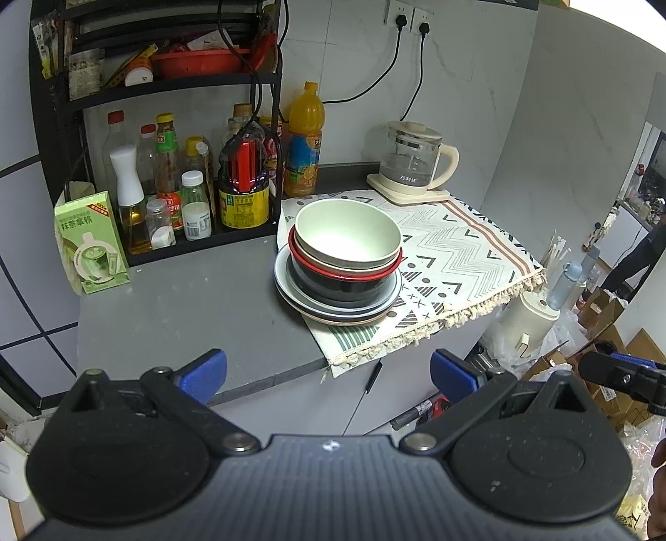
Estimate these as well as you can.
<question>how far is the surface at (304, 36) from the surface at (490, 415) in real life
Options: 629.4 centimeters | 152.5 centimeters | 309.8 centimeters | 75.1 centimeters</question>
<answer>75.1 centimeters</answer>
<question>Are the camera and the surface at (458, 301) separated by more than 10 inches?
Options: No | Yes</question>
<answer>Yes</answer>
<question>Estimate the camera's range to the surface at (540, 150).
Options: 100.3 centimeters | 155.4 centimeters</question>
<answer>100.3 centimeters</answer>
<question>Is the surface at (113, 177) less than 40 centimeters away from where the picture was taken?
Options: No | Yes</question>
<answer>No</answer>
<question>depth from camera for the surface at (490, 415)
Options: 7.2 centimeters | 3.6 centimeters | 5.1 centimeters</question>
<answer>7.2 centimeters</answer>
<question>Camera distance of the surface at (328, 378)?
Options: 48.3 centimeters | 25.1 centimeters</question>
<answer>48.3 centimeters</answer>
